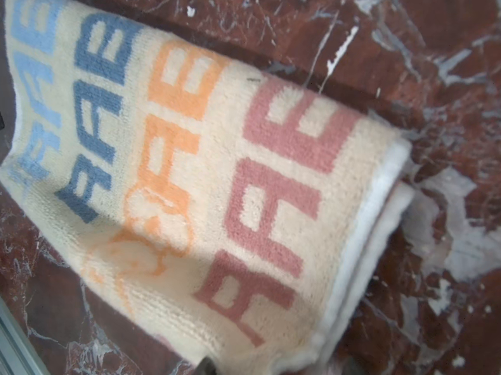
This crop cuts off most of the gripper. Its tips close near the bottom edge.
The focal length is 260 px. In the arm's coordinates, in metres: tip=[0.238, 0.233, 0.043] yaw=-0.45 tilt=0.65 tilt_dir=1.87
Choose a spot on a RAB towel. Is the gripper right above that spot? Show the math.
RAB towel: at (209, 188)
Going straight down, the gripper lands at: (273, 369)
Offset right in the picture ≈ -0.036 m
Offset up in the picture ≈ 0.064 m
Picture right, in the arm's axes = (cos(yaw), sin(yaw)) = (cos(-0.45), sin(-0.45)) = (0.900, -0.435)
Picture up, in the arm's axes = (-sin(yaw), cos(yaw)) = (0.435, 0.900)
Move = offset right × picture right + offset up × picture up = -0.036 × (0.900, -0.435) + 0.064 × (0.435, 0.900) = (-0.005, 0.073) m
Target = tip + move = (0.238, 0.233) + (-0.005, 0.073) = (0.233, 0.306) m
Distance to move = √((-0.005)² + 0.073²) = 0.073 m
Lined up (within 0.02 m)? 0.073 ≥ 0.02, so no
